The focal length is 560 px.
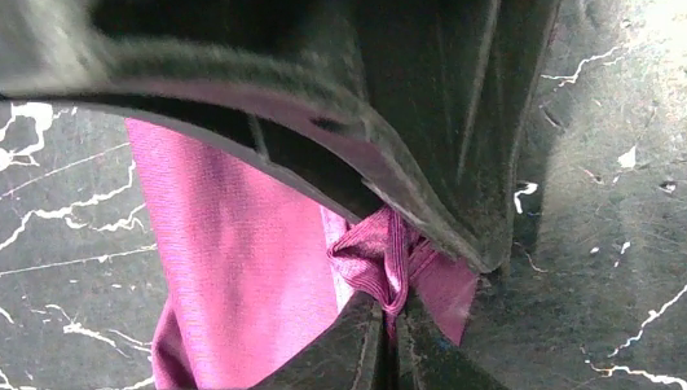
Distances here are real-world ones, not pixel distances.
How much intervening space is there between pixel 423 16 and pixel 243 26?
0.043 meters

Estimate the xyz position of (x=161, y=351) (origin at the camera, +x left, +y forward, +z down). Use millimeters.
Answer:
(67, 212, 59)

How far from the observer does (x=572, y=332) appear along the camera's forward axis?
0.533 ft

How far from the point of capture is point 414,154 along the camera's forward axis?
105mm

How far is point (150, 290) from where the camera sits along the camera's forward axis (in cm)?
22.7

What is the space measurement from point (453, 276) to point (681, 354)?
0.070 meters

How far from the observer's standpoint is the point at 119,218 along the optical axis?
230 millimetres

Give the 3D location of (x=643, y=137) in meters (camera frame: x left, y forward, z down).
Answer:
(-0.085, 0.152, -0.016)

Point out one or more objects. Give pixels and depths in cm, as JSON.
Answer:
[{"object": "napkin", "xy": [236, 261], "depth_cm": 18.9}]

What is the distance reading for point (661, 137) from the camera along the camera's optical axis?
15.0 cm

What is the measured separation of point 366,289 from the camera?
0.438ft

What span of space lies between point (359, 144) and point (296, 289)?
0.353 feet

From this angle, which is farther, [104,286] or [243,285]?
[104,286]

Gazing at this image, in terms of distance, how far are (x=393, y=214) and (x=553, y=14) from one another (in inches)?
2.27

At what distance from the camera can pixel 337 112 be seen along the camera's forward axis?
78 millimetres

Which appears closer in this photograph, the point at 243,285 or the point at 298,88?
the point at 298,88

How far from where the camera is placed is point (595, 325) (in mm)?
160

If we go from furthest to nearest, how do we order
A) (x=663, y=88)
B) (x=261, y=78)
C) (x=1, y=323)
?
(x=1, y=323), (x=663, y=88), (x=261, y=78)
